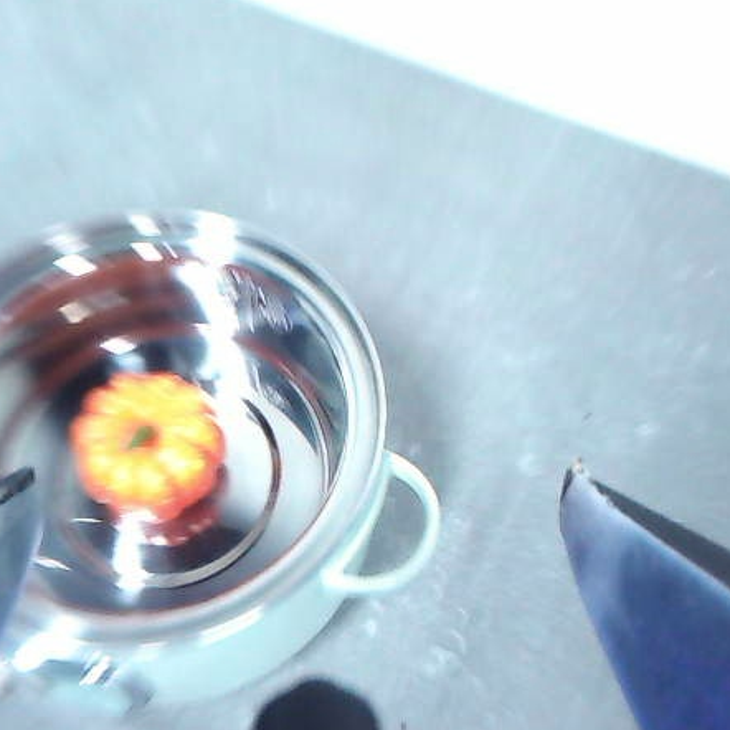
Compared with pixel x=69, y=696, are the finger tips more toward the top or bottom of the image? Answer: The finger tips are nearer the top of the image than pixel x=69, y=696.
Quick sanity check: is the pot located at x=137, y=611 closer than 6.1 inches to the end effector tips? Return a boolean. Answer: false
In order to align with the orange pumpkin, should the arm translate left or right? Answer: I'm going with left.
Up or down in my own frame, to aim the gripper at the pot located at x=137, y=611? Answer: Move down.
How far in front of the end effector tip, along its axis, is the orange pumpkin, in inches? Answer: 8.7 inches.
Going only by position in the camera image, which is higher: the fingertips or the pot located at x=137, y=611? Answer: The fingertips are higher in the camera image.
